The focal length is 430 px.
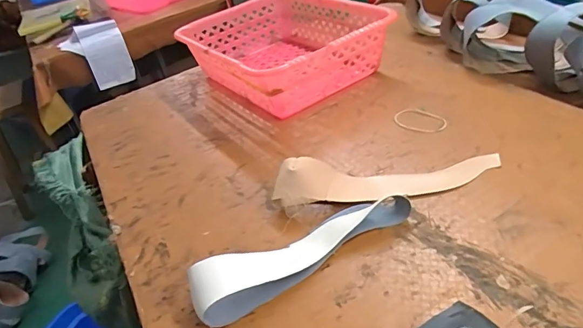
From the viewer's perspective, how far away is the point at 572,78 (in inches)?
29.32

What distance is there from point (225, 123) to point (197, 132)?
0.055 meters

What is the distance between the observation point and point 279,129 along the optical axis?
0.776 meters

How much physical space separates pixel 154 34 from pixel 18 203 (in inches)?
40.76

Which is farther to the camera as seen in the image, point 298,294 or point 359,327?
point 298,294

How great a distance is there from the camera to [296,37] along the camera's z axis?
42.71 inches

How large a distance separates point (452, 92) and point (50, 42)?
132.3 centimetres

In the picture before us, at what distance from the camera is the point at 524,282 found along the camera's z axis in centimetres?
44.2

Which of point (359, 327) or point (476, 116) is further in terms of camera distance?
point (476, 116)

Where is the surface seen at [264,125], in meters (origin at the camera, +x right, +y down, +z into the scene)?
(-0.049, -0.071, 0.795)

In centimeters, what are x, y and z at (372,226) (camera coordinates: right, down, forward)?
(10.3, 7.9, 54.6)

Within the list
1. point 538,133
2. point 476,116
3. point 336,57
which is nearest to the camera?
point 538,133

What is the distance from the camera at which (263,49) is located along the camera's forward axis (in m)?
1.113

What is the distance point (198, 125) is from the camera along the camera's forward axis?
83.9cm

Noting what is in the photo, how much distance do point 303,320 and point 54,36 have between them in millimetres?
1435

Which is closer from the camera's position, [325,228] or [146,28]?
[325,228]

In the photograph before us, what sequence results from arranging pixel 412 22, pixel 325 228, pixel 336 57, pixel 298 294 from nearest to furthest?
1. pixel 298 294
2. pixel 325 228
3. pixel 336 57
4. pixel 412 22

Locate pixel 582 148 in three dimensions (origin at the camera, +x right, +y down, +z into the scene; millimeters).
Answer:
(388, -21, 576)

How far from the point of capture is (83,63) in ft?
4.590

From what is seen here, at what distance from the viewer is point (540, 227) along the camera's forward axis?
49.5 cm

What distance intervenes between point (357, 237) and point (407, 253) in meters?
0.064

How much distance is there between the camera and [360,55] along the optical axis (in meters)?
0.808

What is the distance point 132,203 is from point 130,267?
0.464ft
